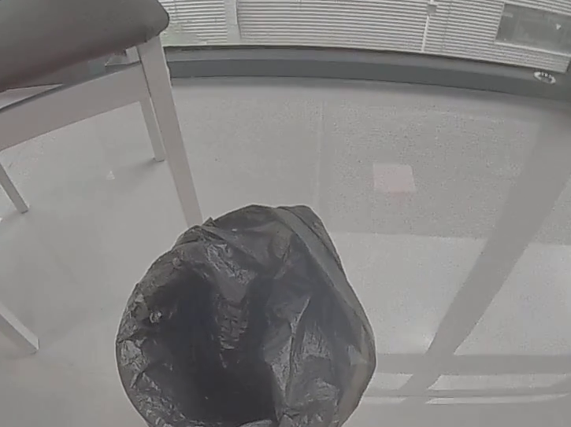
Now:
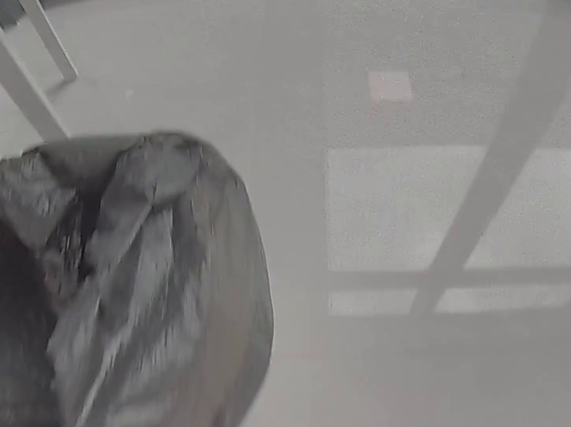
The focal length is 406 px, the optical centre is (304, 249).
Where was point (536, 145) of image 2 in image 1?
[529, 251]
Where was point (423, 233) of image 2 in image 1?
[447, 312]
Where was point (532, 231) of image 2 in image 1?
[524, 314]
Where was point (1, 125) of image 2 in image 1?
[98, 188]
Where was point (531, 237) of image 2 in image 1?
[523, 318]
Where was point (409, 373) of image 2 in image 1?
[438, 409]
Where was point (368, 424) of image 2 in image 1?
out of view
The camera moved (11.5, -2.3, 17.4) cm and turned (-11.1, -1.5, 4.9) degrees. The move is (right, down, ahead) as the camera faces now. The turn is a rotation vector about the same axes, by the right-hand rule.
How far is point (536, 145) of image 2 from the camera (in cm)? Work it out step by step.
Same point in image 1: (529, 251)
Lens distortion: too large to triangulate
Depth by eye ≈ 52.9 cm
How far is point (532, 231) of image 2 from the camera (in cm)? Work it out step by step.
Same point in image 1: (524, 314)
Lens distortion: too large to triangulate
Depth by eye ≈ 46.7 cm
